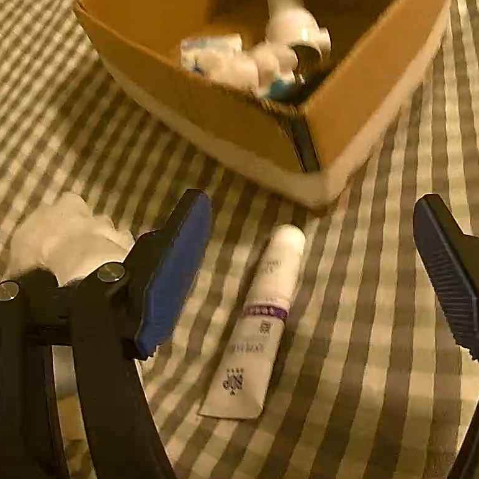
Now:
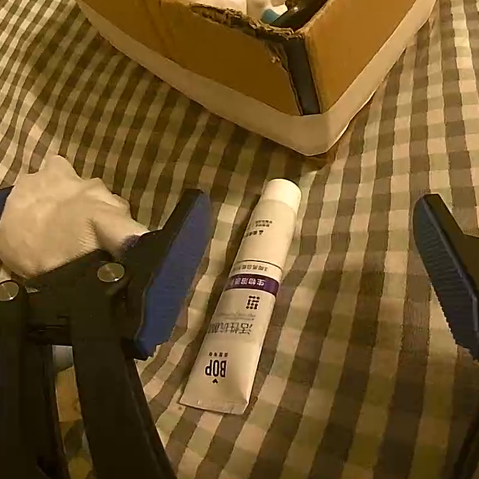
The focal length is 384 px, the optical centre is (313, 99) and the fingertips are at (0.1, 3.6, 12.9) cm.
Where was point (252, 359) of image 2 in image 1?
[264, 374]
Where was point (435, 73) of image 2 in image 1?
[425, 134]
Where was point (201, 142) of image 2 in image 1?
[217, 192]
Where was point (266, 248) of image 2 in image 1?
[276, 283]
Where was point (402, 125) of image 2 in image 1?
[395, 180]
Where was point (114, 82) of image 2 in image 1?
[137, 134]
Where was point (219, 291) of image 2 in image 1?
[234, 321]
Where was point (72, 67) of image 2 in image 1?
[97, 118]
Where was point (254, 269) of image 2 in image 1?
[266, 300]
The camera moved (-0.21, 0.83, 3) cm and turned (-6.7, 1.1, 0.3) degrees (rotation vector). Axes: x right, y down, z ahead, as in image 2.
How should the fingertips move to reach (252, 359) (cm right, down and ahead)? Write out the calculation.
In image 1: (264, 374)
Lens distortion: too large to triangulate
Depth: about 11.2 cm
Right of the camera: about -2.2 cm
Down from the camera: about 9.2 cm
Offset = (right, down, depth) - fingertips = (-2.2, 9.2, 11.2) - (0.1, 3.6, 12.9) = (-2.3, 5.6, -1.7) cm
If I closed now, would that point be between the fingertips? no
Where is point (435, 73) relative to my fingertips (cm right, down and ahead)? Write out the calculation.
In image 1: (425, 134)
Lens distortion: small
With the camera's turn undone = (425, 134) rotated by (6.7, -1.1, -0.3) degrees = (417, 88)
Shift in x = 417 - 435 = -18 px
Pixels from centre = 417 - 313 = 104 px
Depth = (focal length * move right - pixels from centre * move ahead) / shift = (384 * (-0.21) - 104 * 3) / (-18) = (-80.64 - 312) / (-18) = -392.64 / (-18) = 21.8 cm
Right of the camera: about 7.2 cm
Down from the camera: about -1.5 cm
Offset = (right, down, depth) - fingertips = (7.2, -1.5, 21.8) - (0.1, 3.6, 12.9) = (7.1, -5.1, 8.9) cm
If I closed now, would that point be between the fingertips? no
